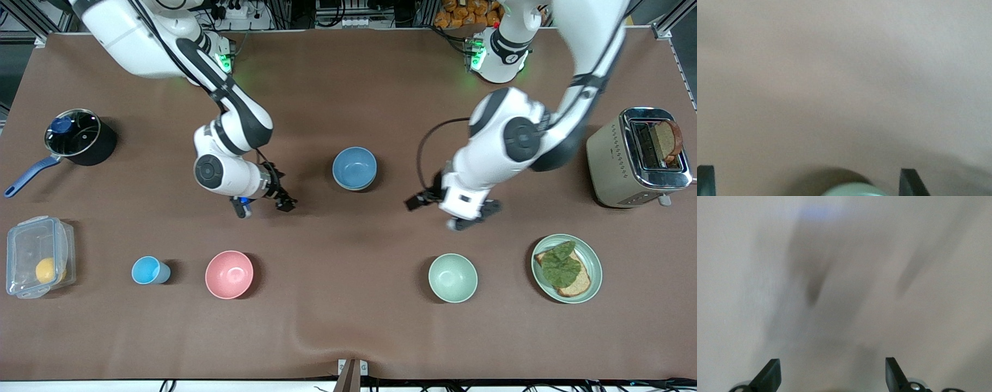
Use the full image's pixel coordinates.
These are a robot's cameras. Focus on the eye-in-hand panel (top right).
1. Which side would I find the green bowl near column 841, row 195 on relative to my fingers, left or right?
right
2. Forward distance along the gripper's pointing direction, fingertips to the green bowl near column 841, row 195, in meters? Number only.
0.223
